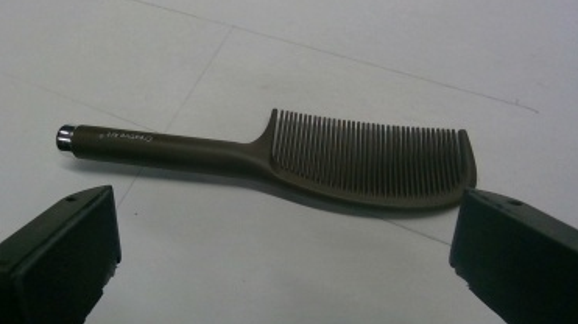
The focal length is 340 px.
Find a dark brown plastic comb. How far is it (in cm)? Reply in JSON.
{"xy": [377, 165], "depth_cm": 17.6}
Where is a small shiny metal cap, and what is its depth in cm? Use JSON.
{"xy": [66, 133], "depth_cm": 18.2}
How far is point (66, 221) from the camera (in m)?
0.070
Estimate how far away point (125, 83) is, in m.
0.219
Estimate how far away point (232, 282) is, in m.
0.164
